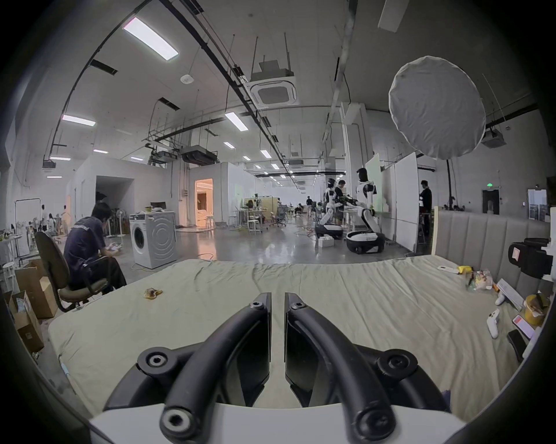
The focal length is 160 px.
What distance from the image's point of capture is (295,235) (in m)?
4.911

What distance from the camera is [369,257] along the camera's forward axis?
2.485 meters

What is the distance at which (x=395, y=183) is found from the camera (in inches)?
114.79

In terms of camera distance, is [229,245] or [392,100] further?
[229,245]

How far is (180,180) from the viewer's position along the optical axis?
664.4 cm

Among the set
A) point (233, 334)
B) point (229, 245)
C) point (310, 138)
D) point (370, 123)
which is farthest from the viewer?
point (310, 138)

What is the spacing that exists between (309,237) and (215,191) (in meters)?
4.791

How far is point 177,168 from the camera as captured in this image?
21.291 ft

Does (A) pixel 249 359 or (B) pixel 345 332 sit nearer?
(A) pixel 249 359

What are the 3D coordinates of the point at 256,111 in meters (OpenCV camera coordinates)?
(-0.674, -3.407, 4.249)

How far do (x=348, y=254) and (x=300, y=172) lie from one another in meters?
5.432

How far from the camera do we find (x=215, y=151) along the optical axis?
700.9cm

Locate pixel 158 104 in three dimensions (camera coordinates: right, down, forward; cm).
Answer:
(-433.1, -431.7, 388.0)

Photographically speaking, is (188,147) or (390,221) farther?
(188,147)

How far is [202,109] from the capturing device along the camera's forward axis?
4.479 m

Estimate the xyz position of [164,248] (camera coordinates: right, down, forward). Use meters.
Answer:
(-1.777, 0.396, 2.178)

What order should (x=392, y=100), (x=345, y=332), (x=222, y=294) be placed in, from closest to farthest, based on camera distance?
1. (x=345, y=332)
2. (x=222, y=294)
3. (x=392, y=100)

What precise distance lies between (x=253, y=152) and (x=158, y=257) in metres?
7.139

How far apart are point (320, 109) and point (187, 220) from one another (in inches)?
297.40

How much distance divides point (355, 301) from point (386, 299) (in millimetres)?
135

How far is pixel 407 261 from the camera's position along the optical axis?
89.1 centimetres

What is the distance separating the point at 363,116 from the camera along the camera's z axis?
201.60 inches

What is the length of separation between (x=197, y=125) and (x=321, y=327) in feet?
20.152
